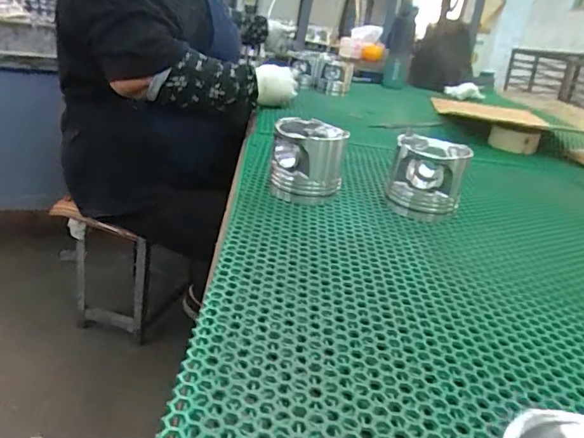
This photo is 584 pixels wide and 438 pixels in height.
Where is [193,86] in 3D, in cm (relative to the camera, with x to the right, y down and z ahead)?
(-18.4, -24.9, 88.7)

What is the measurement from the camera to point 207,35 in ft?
3.07

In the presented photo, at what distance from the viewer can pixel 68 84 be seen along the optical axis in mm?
979

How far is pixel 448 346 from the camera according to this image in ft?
1.23

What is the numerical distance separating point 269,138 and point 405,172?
32.4 cm

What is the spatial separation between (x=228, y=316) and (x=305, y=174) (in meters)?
0.25

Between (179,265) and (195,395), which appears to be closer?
(195,395)

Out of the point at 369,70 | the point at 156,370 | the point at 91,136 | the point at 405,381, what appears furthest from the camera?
the point at 369,70

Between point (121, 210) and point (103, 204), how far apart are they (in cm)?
4.5

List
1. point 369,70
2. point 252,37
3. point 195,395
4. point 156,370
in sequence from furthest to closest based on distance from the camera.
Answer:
point 369,70 > point 252,37 > point 156,370 > point 195,395

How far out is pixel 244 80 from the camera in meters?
0.95

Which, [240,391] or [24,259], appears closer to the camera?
[240,391]

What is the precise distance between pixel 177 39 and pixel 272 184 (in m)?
0.42

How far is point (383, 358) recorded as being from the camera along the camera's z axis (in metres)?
0.35

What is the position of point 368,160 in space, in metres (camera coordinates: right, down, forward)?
(0.126, -0.096, 0.779)

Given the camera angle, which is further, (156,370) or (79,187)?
(156,370)

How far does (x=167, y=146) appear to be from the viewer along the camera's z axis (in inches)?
38.46

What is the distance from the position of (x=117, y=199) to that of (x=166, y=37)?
386 millimetres

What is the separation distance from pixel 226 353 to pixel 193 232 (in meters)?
0.76

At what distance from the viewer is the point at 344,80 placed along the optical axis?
1318 mm

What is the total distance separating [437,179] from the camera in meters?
0.58

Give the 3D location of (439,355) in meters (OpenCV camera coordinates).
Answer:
(0.114, 0.105, 0.364)

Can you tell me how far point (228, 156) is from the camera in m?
1.01
